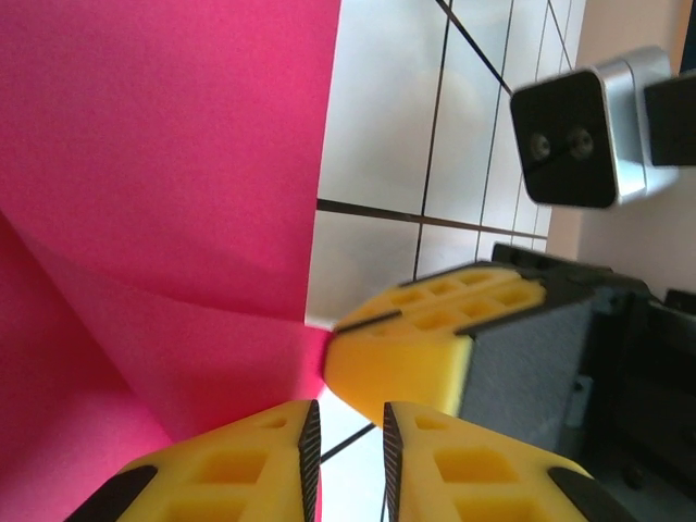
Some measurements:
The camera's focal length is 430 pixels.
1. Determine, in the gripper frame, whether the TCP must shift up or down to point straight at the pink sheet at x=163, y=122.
Up.
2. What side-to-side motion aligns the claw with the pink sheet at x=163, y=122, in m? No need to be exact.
Left 0.04 meters.
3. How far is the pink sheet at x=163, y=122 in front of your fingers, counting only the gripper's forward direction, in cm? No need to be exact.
3 centimeters.
